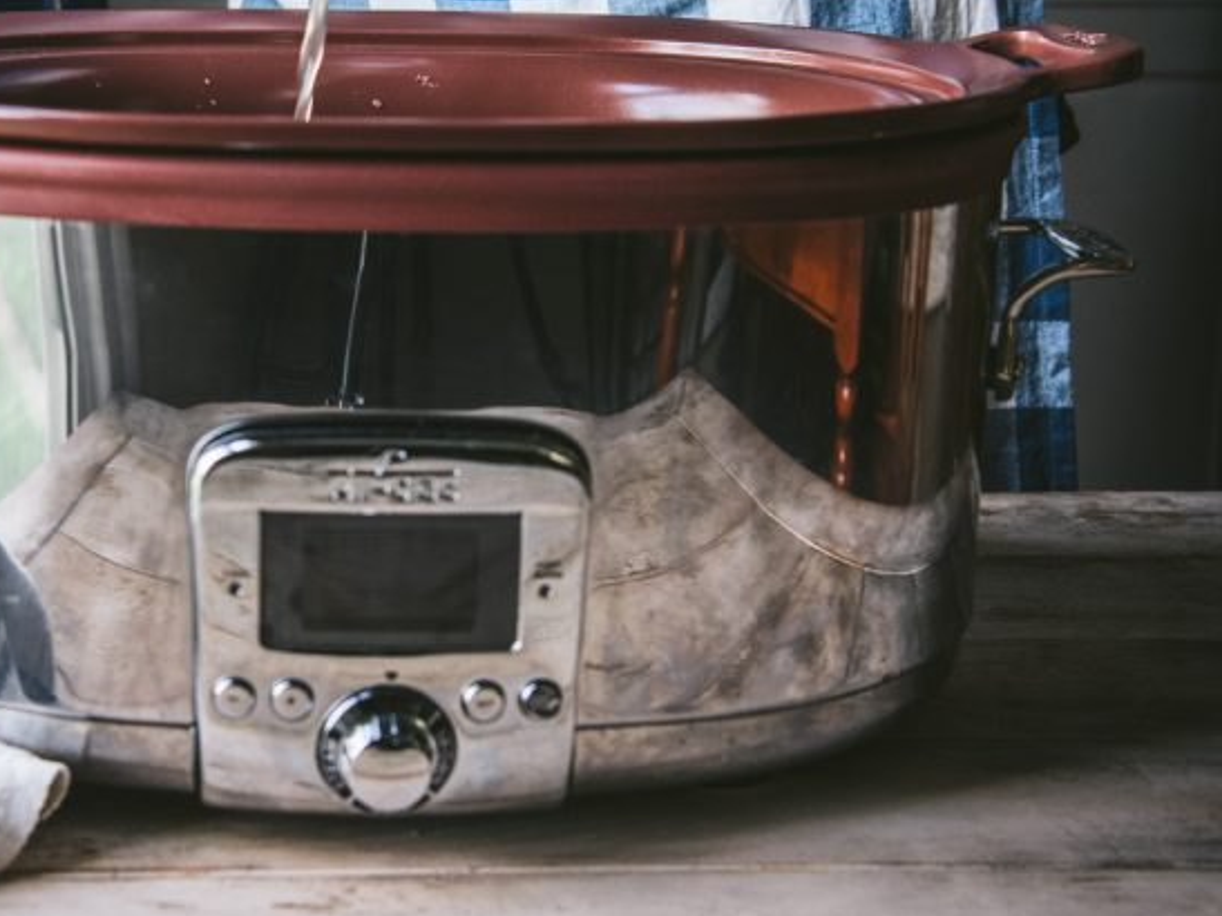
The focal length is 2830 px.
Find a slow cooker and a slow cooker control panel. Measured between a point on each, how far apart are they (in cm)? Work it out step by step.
Slow cooker: pixel (376, 380), depth ~ 74.6 cm
Slow cooker control panel: pixel (387, 611), depth ~ 76.2 cm
Gap in the image plane ~ 6.4 cm
Depth gap = 76.2 - 74.6 = 1.6 cm
Total distance = sqrt(gap in the image plane**2 + depth gap**2) = sqrt(6.4**2 + 1.6**2) = 6.6 cm
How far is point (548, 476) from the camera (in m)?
0.75
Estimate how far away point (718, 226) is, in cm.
75.0
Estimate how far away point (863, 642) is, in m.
0.81
